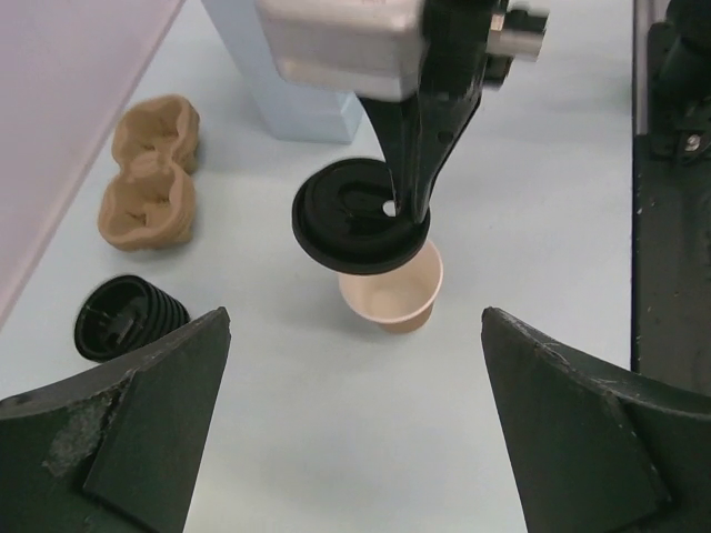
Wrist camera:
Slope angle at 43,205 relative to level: 86 degrees
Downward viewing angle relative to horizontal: 63 degrees
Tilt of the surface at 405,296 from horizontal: 4 degrees
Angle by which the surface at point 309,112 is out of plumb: 1 degree
